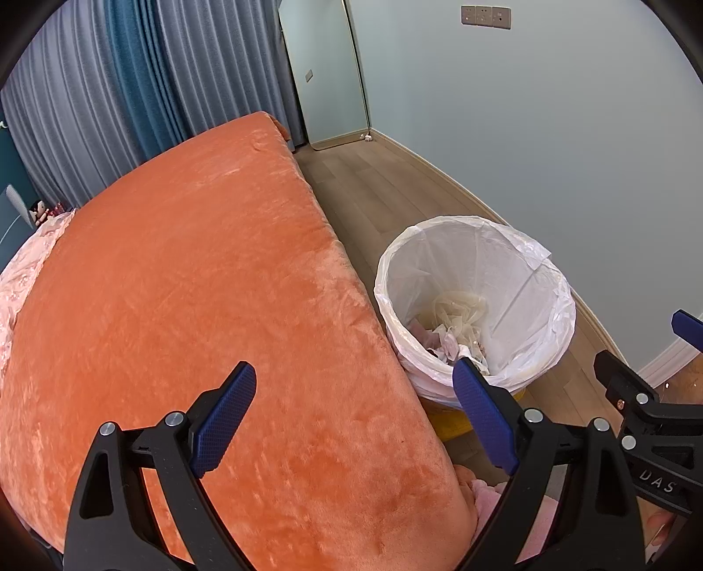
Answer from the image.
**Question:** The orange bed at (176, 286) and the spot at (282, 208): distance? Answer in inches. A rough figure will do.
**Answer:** 9 in.

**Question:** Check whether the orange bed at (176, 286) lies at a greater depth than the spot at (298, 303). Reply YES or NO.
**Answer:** YES.

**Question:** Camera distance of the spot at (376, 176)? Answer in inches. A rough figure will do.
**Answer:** 57 in.

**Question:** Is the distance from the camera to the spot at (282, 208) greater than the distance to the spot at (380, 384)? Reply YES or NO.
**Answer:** YES.

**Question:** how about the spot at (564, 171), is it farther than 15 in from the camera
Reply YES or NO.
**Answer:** YES.

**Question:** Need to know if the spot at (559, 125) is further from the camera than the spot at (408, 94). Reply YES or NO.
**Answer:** NO.

